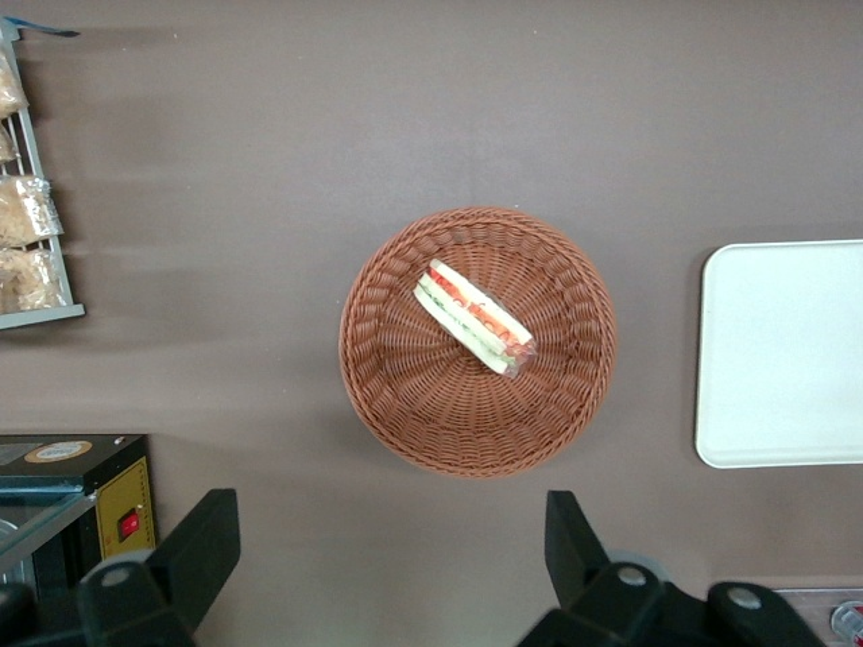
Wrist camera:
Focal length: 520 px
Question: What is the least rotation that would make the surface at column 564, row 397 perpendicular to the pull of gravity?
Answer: 50 degrees

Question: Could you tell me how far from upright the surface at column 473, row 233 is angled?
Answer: 28 degrees

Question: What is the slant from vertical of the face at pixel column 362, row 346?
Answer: 36 degrees

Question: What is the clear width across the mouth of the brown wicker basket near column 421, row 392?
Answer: 27.3 centimeters

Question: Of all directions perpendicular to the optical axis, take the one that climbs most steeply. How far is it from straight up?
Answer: 82 degrees

